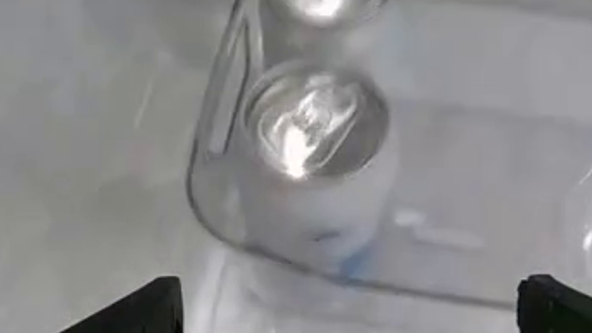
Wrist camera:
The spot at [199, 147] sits 34.8 centimetres from the camera.
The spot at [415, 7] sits 40.6 centimetres from the camera.
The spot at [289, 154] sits 19.6 centimetres from the camera.
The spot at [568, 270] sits 30.8 centimetres from the camera.
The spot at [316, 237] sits 23.6 centimetres from the camera.
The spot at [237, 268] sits 30.9 centimetres from the camera.
